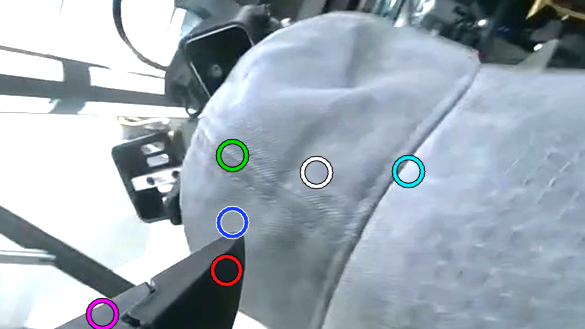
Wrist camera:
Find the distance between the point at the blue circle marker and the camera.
131mm.
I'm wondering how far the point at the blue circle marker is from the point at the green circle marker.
23mm.
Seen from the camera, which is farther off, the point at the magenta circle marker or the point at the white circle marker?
The point at the white circle marker.
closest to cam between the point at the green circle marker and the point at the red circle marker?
The point at the red circle marker.
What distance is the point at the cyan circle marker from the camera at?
100mm.
